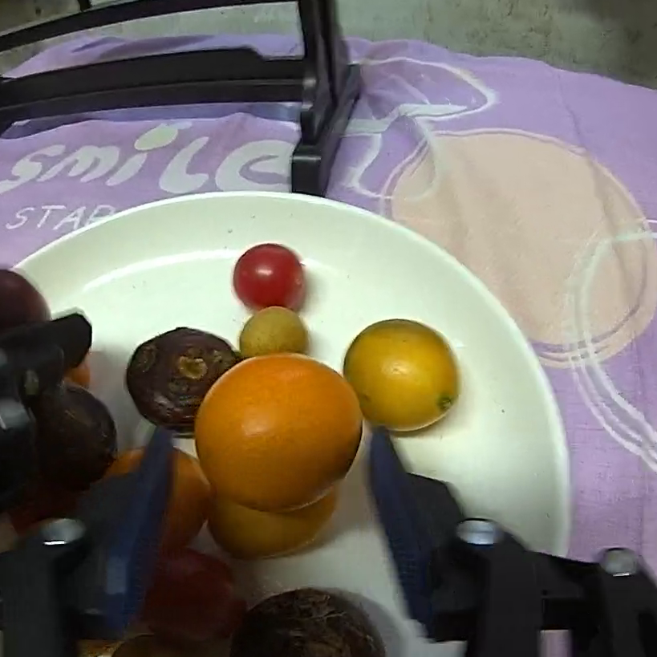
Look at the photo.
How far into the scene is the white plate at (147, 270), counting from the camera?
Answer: Roughly 0.232 meters.
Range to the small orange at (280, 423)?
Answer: Roughly 0.106 meters.
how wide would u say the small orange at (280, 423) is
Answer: Roughly 0.039 meters.
